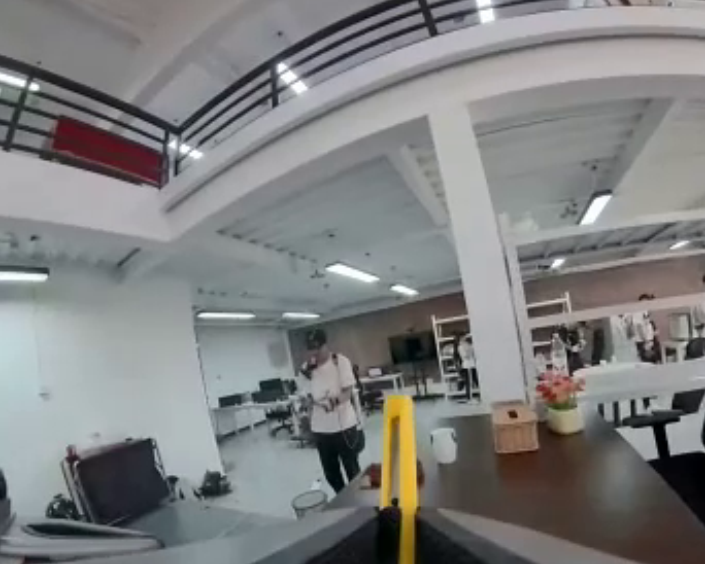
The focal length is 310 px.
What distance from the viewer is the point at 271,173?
1.99 metres

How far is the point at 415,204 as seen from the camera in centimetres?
316.9

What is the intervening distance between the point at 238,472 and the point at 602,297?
5923mm

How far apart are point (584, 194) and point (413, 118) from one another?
2.55m

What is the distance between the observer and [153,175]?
105.79 inches

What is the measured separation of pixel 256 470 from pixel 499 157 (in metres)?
4.31

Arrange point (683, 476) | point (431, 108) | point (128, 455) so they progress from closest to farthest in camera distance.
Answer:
point (683, 476)
point (431, 108)
point (128, 455)

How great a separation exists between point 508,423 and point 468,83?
162.2 centimetres

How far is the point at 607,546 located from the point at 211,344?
18.212 ft

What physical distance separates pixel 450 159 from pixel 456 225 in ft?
1.12

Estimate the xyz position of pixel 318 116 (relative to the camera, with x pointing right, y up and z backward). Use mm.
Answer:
(-218, 998, -1868)

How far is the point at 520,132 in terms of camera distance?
2.03 metres

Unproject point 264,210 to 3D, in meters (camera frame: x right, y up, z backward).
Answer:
(-0.776, 0.641, -2.838)

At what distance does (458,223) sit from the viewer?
56.14 inches

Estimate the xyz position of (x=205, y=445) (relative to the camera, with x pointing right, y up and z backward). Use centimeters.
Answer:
(-187.4, -188.5, -332.7)

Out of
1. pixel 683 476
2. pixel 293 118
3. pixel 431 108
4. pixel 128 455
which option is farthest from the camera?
pixel 128 455

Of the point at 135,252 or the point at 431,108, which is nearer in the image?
the point at 431,108

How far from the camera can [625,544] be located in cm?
24.3

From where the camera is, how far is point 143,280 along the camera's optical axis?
11.019 ft

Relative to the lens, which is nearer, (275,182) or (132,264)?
(275,182)

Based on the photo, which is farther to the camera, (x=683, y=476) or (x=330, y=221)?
(x=330, y=221)

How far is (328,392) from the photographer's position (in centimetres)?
220.1

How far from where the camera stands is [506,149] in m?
2.23
